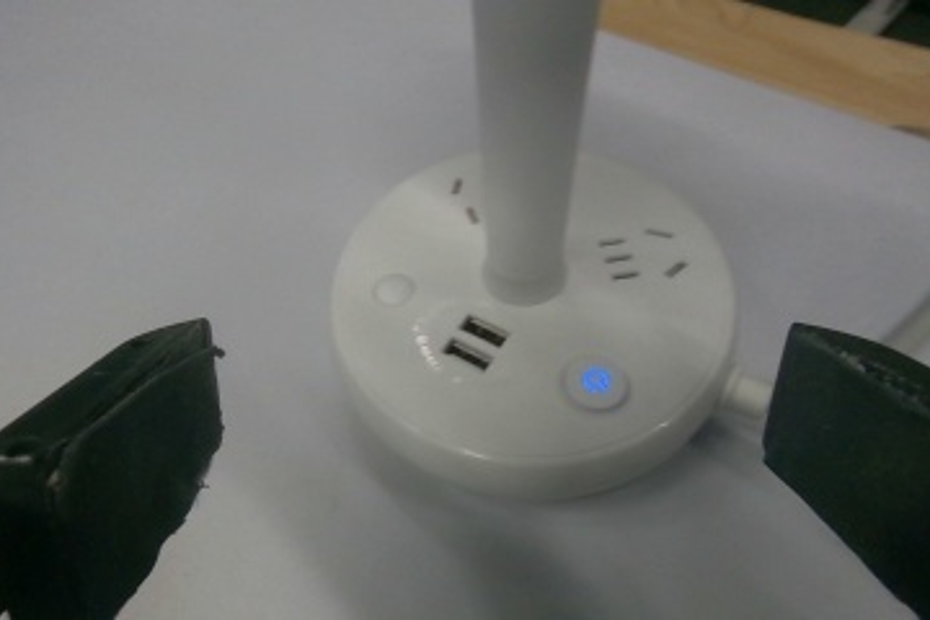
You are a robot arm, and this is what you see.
How wide does the hand have to open to take the round button at <595, 381>?
roughly 0.015 m
Estimate how far from the lens the round button at <595, 381> is.
roughly 0.141 m
